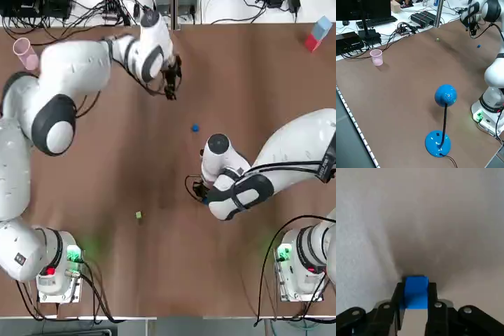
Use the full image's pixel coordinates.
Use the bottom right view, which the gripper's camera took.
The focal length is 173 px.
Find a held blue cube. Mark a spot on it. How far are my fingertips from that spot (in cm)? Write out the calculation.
Where the fingertips would meet: pixel (417, 290), depth ≈ 15.6 cm
Held blue cube: pixel (416, 291), depth ≈ 13.5 cm
Forward = object depth - fingertip depth = 13.5 - 15.6 = -2.1 cm
Right of the fingertips ≈ 0.0 cm
Down from the fingertips ≈ -0.7 cm
Distance = √(forward² + right² + down²) = √((-2.1)² + 0.0² + (-0.7)²) = 2.2 cm
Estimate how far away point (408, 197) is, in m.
0.140
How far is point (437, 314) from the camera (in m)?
0.097
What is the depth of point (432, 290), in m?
0.131
